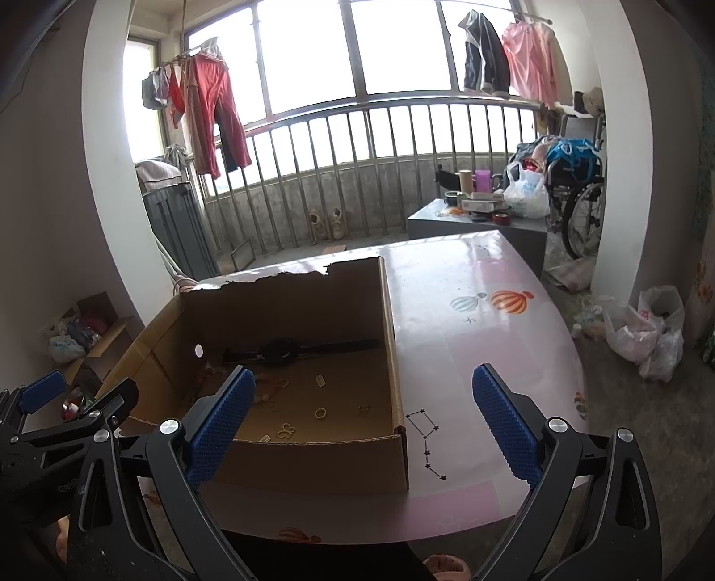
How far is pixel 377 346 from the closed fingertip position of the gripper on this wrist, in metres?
0.23

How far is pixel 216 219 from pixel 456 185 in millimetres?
1953

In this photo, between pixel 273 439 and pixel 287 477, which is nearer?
pixel 287 477

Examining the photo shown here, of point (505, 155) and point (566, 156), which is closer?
point (566, 156)

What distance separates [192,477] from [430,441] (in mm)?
224

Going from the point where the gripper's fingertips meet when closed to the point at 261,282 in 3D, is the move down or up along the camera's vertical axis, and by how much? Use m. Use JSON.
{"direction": "up", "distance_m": 0.050}

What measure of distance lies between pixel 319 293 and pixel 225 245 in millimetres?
2262

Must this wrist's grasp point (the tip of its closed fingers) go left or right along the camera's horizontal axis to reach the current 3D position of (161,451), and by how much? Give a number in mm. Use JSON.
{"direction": "left", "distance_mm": 58}

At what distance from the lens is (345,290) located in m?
0.33

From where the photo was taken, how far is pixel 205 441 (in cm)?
6.6

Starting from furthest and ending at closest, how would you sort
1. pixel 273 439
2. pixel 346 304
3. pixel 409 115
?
pixel 409 115 → pixel 346 304 → pixel 273 439

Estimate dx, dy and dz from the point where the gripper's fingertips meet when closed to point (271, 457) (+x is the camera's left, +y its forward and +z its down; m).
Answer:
(0.063, 0.022, 0.073)

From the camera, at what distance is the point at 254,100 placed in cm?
171.4

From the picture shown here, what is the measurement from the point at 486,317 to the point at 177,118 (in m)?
2.04

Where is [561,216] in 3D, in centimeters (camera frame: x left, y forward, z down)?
(-105.6, 115.5, -41.3)

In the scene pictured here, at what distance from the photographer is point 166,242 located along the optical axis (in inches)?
45.60

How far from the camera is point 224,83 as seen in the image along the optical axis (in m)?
1.27

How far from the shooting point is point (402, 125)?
167.9 centimetres

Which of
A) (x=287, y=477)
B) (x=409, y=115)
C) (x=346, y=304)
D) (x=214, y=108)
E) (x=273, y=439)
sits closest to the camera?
(x=287, y=477)

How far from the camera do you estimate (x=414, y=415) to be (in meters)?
0.26

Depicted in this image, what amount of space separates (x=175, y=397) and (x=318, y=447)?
285 millimetres

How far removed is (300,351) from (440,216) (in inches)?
33.54

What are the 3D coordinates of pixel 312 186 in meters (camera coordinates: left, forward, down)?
(0.401, 1.955, -0.809)

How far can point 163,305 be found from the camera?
1.04 m

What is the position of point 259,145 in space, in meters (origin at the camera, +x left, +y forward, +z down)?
(0.801, 1.769, -1.126)

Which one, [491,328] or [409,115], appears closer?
[491,328]

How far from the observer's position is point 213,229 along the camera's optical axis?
7.043 feet
